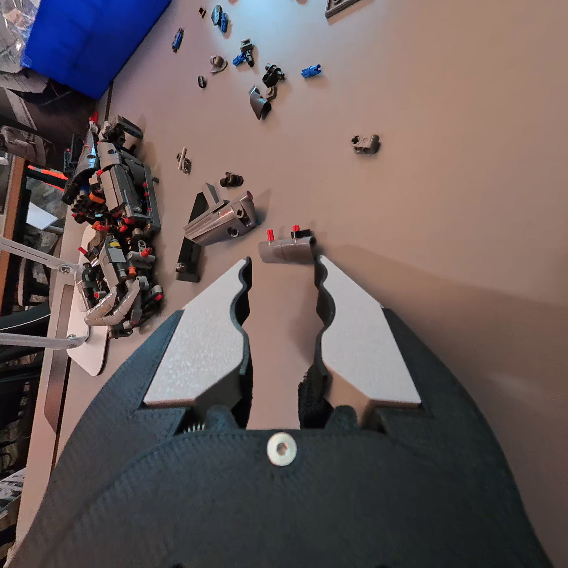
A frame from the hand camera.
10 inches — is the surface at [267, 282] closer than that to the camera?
yes
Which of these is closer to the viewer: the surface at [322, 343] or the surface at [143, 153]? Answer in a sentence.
From the camera's viewpoint, the closer of the surface at [322, 343] and the surface at [143, 153] is the surface at [322, 343].
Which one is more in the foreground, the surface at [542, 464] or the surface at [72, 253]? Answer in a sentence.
Between the surface at [542, 464] and the surface at [72, 253], the lens is nearest to the surface at [542, 464].
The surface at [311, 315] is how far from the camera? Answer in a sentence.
From the lens, the surface at [311, 315] is about 6.0 inches away.
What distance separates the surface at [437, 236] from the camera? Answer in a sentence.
The surface at [437, 236] is at a depth of 4.6 inches.
